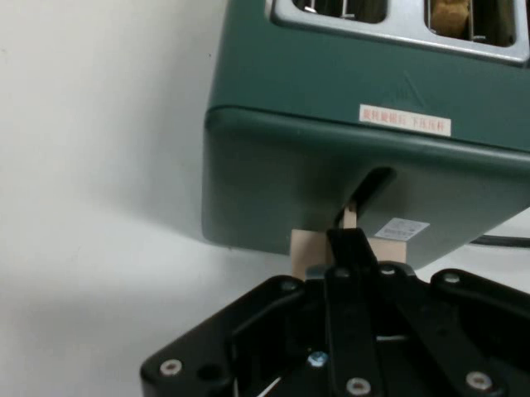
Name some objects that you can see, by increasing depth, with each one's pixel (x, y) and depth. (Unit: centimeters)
- green toaster: [414, 115], 16.3 cm
- bread slice: [449, 17], 20.5 cm

